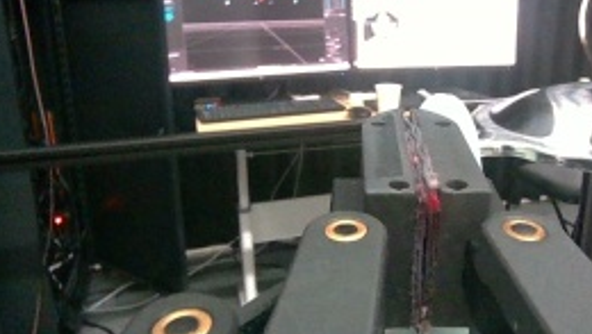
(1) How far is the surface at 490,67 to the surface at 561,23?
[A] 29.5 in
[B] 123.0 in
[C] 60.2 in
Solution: [A] 29.5 in
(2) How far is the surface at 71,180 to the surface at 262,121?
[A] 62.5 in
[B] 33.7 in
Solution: [B] 33.7 in
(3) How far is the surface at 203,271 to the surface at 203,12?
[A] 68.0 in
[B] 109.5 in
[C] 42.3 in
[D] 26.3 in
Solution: [C] 42.3 in
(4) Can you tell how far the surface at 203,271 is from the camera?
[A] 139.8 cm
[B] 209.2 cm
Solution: [B] 209.2 cm
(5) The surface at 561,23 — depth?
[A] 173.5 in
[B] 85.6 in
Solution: [B] 85.6 in
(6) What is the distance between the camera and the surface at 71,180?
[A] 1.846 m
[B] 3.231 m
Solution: [A] 1.846 m
